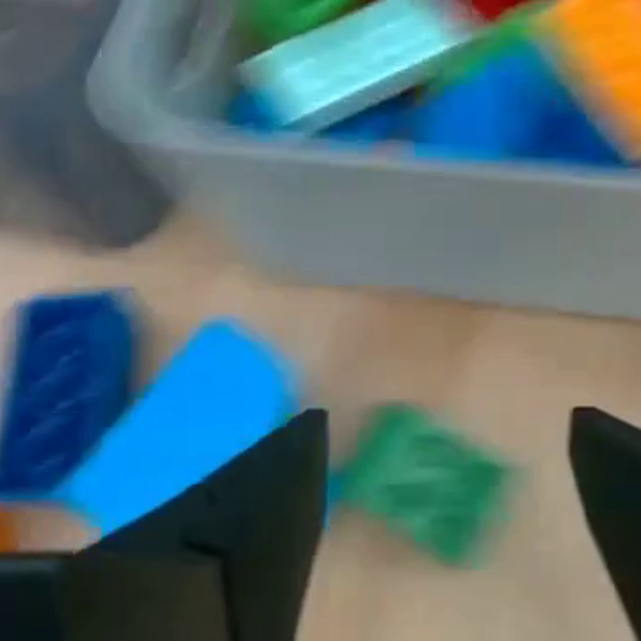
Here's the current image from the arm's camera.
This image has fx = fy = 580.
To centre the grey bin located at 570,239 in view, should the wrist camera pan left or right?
Right
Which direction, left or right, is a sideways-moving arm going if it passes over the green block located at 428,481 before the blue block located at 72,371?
Left
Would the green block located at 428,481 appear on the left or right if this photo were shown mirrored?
Left
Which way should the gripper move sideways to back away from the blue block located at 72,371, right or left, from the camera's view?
Right
